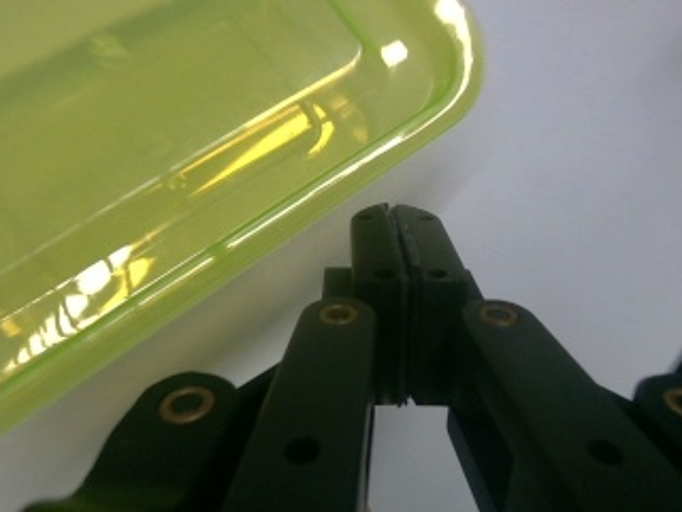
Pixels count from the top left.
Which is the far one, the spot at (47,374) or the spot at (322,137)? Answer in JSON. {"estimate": "spot at (322,137)"}
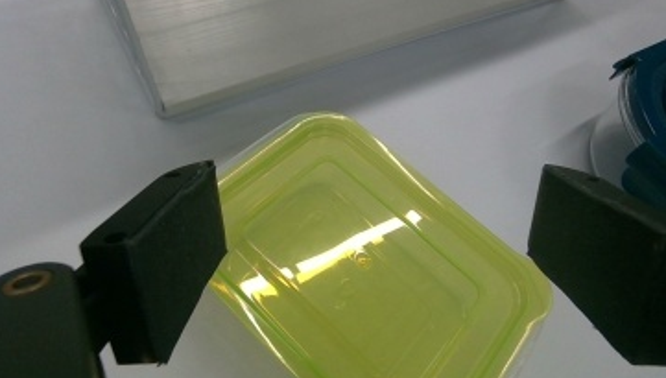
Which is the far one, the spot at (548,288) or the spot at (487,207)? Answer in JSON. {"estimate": "spot at (487,207)"}
